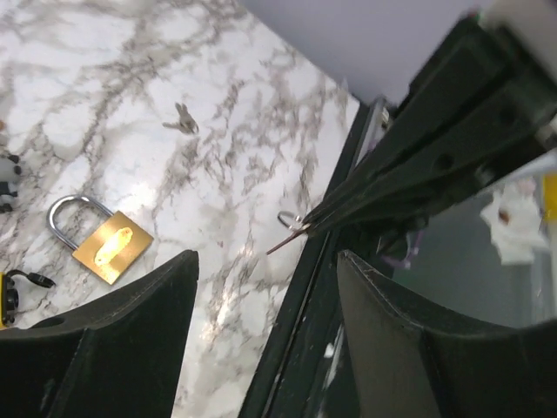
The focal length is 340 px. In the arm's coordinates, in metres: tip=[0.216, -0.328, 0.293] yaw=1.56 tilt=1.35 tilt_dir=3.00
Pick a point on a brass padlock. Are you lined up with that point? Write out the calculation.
Brass padlock: pixel (109, 252)
Spot straight below the gripper: (152, 324)
Offset right in the picture ≈ -0.057 m
Offset up in the picture ≈ 0.067 m
Picture right, in the arm's axes = (cos(yaw), sin(yaw)) = (cos(1.56), sin(1.56)) = (0.011, 1.000)
Picture up, in the arm's axes = (-sin(yaw), cos(yaw)) = (-1.000, 0.011)
Move = offset right × picture right + offset up × picture up = -0.057 × (0.011, 1.000) + 0.067 × (-1.000, 0.011) = (-0.068, -0.056) m
Target = tip + move = (0.216, -0.328) + (-0.068, -0.056) = (0.148, -0.384) m
Length of the move = √((-0.068)² + (-0.056)²) = 0.088 m
Lined up (within 0.02 m)? 0.088 ≥ 0.02, so no
